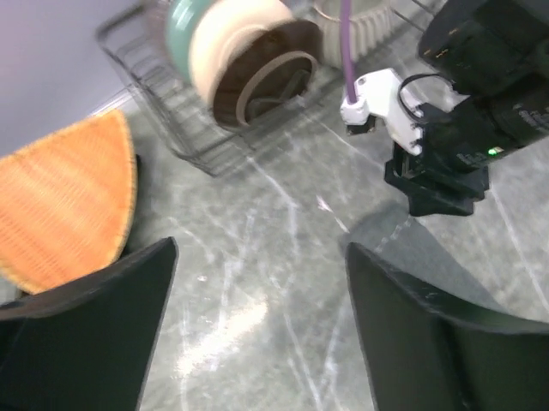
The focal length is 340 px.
Operator: Which object lies further away from the lens, pixel (440, 37) or the orange woven mat at (59, 205)?
Robot: the orange woven mat at (59, 205)
Operator: Tell me if pixel (164, 193) is nearer to the camera than 20 centimetres. True or false?
Robot: false
Operator: which is nearer, pixel (420, 222) or pixel (435, 197)
Robot: pixel (435, 197)
Operator: Given 60 centimetres, is pixel (250, 189) nearer the camera than that? True or false?
Robot: true
Operator: Which is farther away in this picture, pixel (177, 87) or pixel (51, 74)?
Robot: pixel (177, 87)
Operator: Work out how far pixel (51, 74) is from the orange woven mat at (59, 205). (in cm)
Robot: 16.7 centimetres
